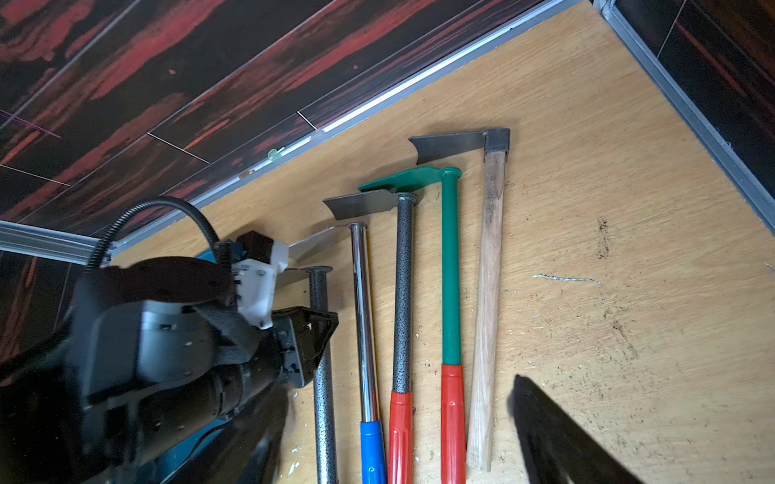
the red grip at column 401, row 436 vertical misalignment, end effector frame: 23.1 cm down
sideways move to the red grip at column 401, row 436: 0.9 cm to the right
L/R offset to the blue grip at column 372, row 452: 2.3 cm to the left
